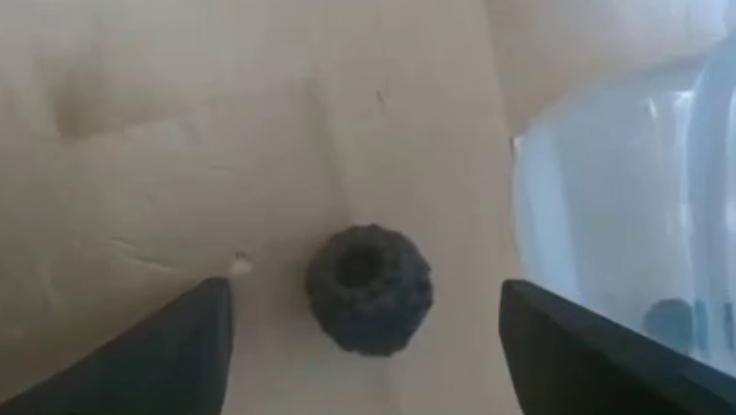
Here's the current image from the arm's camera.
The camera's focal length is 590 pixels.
The camera sees the dark berry near (369, 289) at a depth of 4.3 inches.
A straight line from the surface at (357, 370) to the dark berry near (369, 289) would be 0.8 inches long.
Of the surface at (621, 339) and the surface at (357, 370), the shallower in depth is the surface at (621, 339).
The actual distance between the surface at (621, 339) and the surface at (267, 92) is close to 2.8 inches.
Along the camera's viewing axis, the surface at (296, 383) is 4.5 inches out.
The surface at (344, 375) lies at roughly 4.7 inches from the camera.
